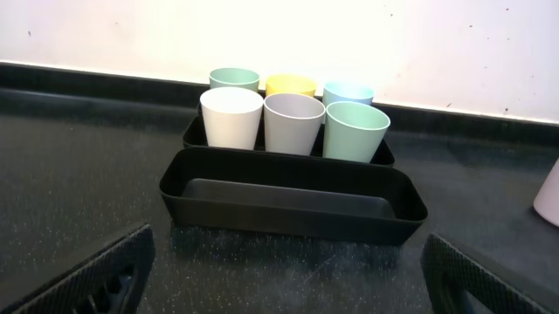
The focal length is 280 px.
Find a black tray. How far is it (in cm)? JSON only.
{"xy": [249, 190], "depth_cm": 34.1}
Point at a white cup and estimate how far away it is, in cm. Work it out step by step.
Pixel: (231, 104)
Opposite edges: (203, 115), (259, 119)
Size in the image = √((259 - 203)² + (119 - 115)²) = 56 px
Actual size ≈ 6.6 cm
Depth = focal length × actual size / size in the image = 280 × 6.6 / 56 = 33.0 cm
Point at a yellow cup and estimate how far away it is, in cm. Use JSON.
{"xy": [282, 83], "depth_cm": 46.0}
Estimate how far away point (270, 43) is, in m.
0.465
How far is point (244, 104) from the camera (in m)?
0.365
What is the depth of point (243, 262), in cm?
26.0
